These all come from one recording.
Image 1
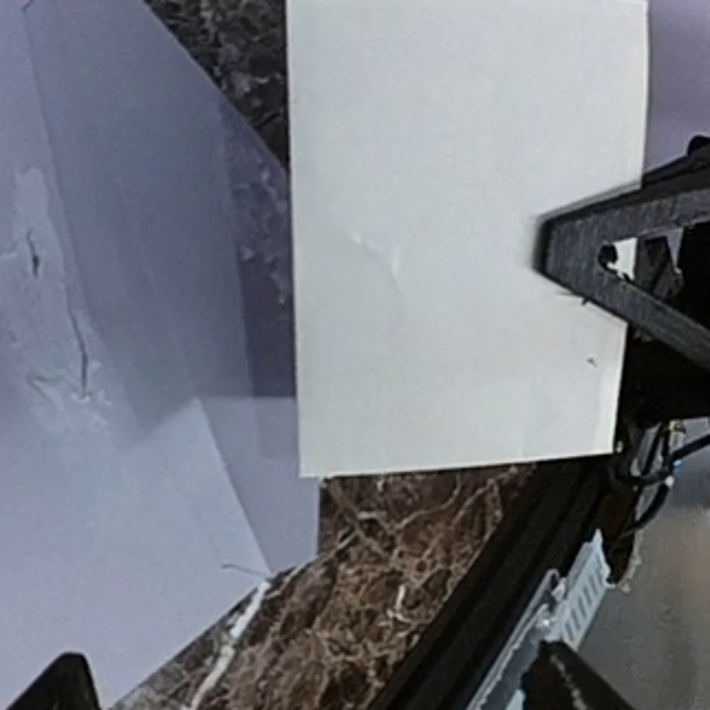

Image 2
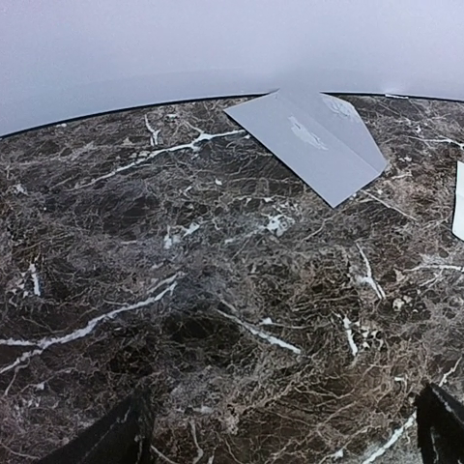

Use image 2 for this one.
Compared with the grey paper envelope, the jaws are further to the left in the image.
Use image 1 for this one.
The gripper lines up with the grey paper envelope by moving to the left.
